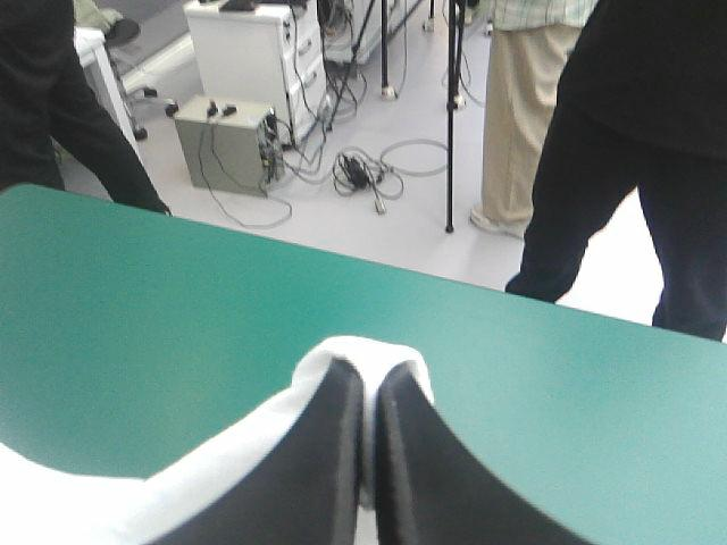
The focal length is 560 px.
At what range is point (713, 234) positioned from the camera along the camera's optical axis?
1.006m

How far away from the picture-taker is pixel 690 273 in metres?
1.090

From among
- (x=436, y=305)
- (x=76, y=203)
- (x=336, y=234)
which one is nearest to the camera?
(x=436, y=305)

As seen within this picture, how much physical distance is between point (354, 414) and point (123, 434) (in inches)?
22.66

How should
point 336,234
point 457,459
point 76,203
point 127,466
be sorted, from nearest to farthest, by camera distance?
1. point 457,459
2. point 127,466
3. point 76,203
4. point 336,234

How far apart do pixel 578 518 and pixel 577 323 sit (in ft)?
0.763

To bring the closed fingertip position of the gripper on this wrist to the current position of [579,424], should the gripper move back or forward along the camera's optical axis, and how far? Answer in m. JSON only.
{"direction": "forward", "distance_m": 0.449}

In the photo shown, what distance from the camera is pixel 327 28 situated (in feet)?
9.739

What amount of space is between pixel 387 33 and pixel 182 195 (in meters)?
1.398

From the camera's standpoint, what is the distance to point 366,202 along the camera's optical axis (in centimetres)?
222.4

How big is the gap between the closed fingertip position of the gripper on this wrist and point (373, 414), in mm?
21

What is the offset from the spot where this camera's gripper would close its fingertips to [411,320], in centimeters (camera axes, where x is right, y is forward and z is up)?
(5.9, 56.0, -5.9)

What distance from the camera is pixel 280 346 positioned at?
662 mm

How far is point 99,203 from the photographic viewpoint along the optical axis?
895 millimetres

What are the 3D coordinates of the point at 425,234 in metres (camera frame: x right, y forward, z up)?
(0.233, 2.067, 0.043)

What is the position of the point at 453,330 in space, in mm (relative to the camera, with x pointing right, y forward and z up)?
(109, 668, -101)

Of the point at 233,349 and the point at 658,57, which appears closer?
the point at 233,349

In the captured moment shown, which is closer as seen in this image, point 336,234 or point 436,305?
point 436,305

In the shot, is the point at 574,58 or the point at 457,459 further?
the point at 574,58

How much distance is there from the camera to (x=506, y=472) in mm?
537

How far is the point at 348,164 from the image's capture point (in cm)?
236.0

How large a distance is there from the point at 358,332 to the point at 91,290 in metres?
0.365

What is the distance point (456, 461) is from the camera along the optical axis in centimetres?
7.9

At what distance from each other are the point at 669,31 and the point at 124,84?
2.809m

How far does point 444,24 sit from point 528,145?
6.698ft

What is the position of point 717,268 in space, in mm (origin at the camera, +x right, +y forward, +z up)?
(665, 1061, -42)

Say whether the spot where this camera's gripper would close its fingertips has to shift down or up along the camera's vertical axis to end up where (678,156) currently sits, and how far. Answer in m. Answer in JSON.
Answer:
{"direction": "up", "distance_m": 0.183}
